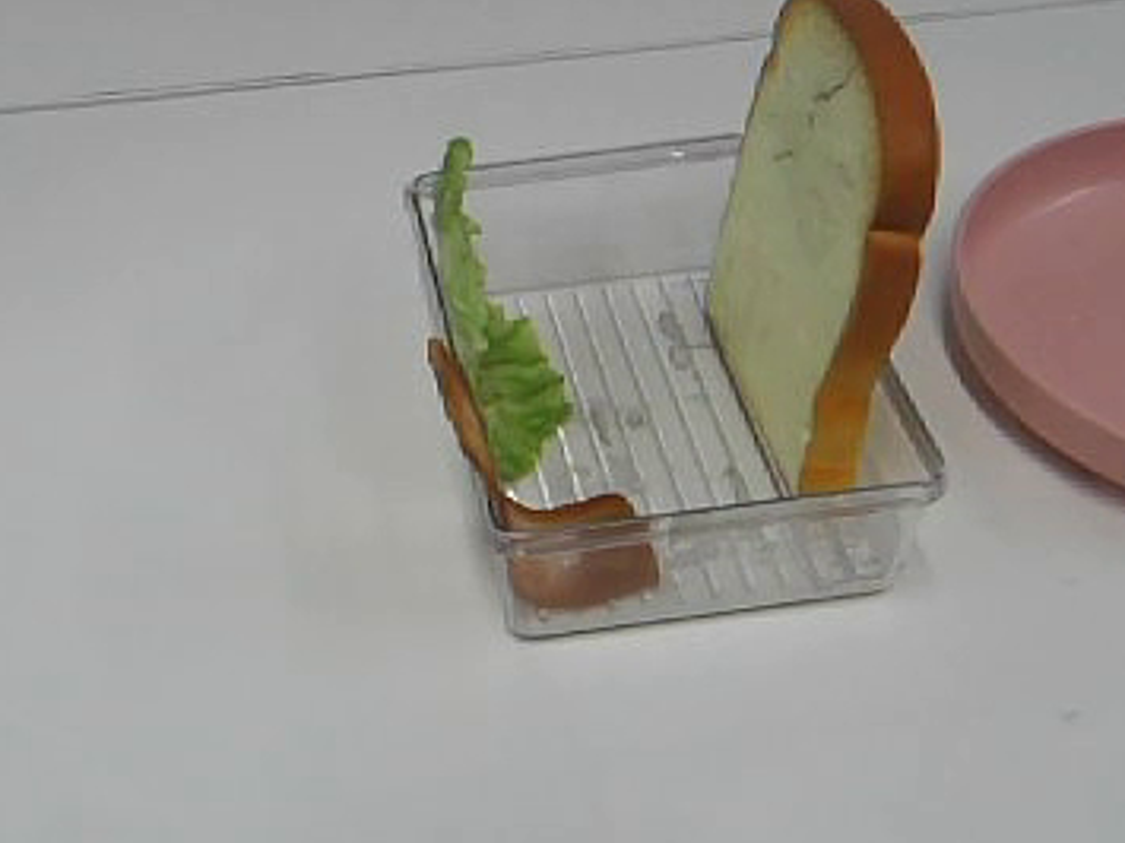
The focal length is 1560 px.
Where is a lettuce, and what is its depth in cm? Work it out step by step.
Pixel: (518, 391)
Edges: (440, 174), (541, 454)
Apparent size = √((541 - 440)² + (454 - 174)²) = 298 px
Actual size ≈ 9.7 cm
Depth = focal length × actual size / apparent size = 1560 × 9.7 / 298 = 50.8 cm
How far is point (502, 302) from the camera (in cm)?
59.1
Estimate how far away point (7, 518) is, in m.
0.52
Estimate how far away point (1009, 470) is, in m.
0.52
